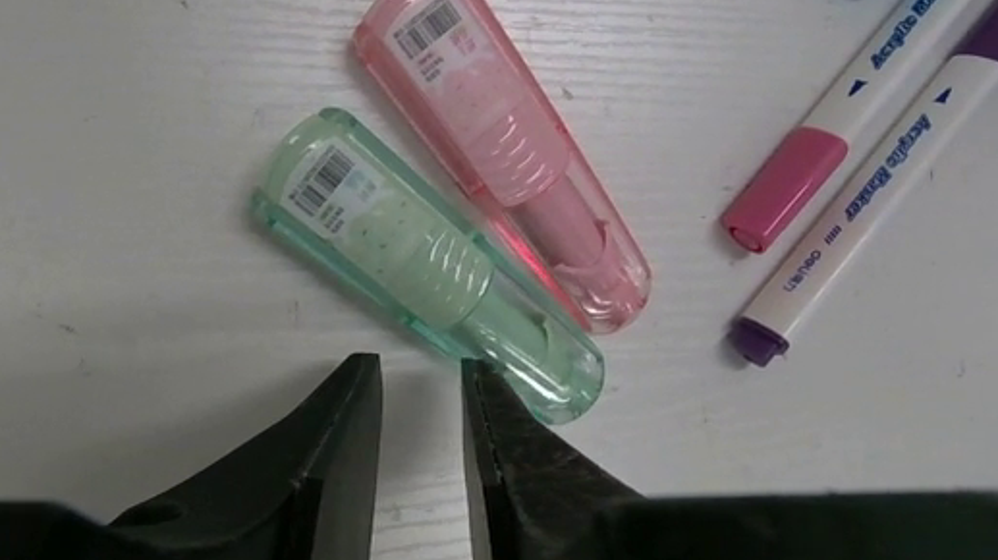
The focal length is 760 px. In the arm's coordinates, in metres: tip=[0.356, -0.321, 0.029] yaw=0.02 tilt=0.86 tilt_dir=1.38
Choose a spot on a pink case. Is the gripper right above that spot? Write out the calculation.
Pink case: at (500, 143)
Where the gripper would land: (404, 360)
Offset right in the image ~ 0.018 m
Offset up in the image ~ 0.045 m
Image right, in the arm's axes = (cos(yaw), sin(yaw)) = (cos(0.02), sin(0.02)) = (1.000, 0.020)
Image up, in the arm's axes = (-sin(yaw), cos(yaw)) = (-0.020, 1.000)
Move = offset right * image right + offset up * image up = 0.018 * (1.000, 0.020) + 0.045 * (-0.020, 1.000) = (0.017, 0.045) m
Target = tip + move = (0.356, -0.321) + (0.017, 0.045) = (0.373, -0.276) m
Length of the move = sqrt(0.017**2 + 0.045**2) = 0.048 m
Lined up (within 0.02 m)? 0.048 >= 0.02, so no
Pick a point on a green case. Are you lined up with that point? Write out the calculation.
Green case: at (423, 265)
Where the gripper would land: (404, 360)
Offset right in the image ~ 0.002 m
Offset up in the image ~ 0.020 m
Image right, in the arm's axes = (cos(yaw), sin(yaw)) = (cos(0.02), sin(0.02)) = (1.000, 0.020)
Image up, in the arm's axes = (-sin(yaw), cos(yaw)) = (-0.020, 1.000)
Move = offset right * image right + offset up * image up = 0.002 * (1.000, 0.020) + 0.020 * (-0.020, 1.000) = (0.002, 0.020) m
Target = tip + move = (0.356, -0.321) + (0.002, 0.020) = (0.358, -0.301) m
Length of the move = sqrt(0.002**2 + 0.020**2) = 0.02010 m
Lined up (within 0.02 m)? 0.02010 >= 0.02, so no
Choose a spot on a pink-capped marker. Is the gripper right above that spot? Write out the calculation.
Pink-capped marker: at (877, 55)
Where the gripper would land: (404, 360)
Offset right in the image ~ 0.111 m
Offset up in the image ~ 0.069 m
Image right, in the arm's axes = (cos(yaw), sin(yaw)) = (cos(0.02), sin(0.02)) = (1.000, 0.020)
Image up, in the arm's axes = (-sin(yaw), cos(yaw)) = (-0.020, 1.000)
Move = offset right * image right + offset up * image up = 0.111 * (1.000, 0.020) + 0.069 * (-0.020, 1.000) = (0.110, 0.071) m
Target = tip + move = (0.356, -0.321) + (0.110, 0.071) = (0.466, -0.250) m
Length of the move = sqrt(0.110**2 + 0.071**2) = 0.131 m
Lined up (within 0.02 m)? 0.131 >= 0.02, so no
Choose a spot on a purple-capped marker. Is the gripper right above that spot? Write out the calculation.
Purple-capped marker: at (896, 182)
Where the gripper would land: (404, 360)
Offset right in the image ~ 0.116 m
Offset up in the image ~ 0.039 m
Image right, in the arm's axes = (cos(yaw), sin(yaw)) = (cos(0.02), sin(0.02)) = (1.000, 0.020)
Image up, in the arm's axes = (-sin(yaw), cos(yaw)) = (-0.020, 1.000)
Move = offset right * image right + offset up * image up = 0.116 * (1.000, 0.020) + 0.039 * (-0.020, 1.000) = (0.115, 0.041) m
Target = tip + move = (0.356, -0.321) + (0.115, 0.041) = (0.471, -0.280) m
Length of the move = sqrt(0.115**2 + 0.041**2) = 0.122 m
Lined up (within 0.02 m)? 0.122 >= 0.02, so no
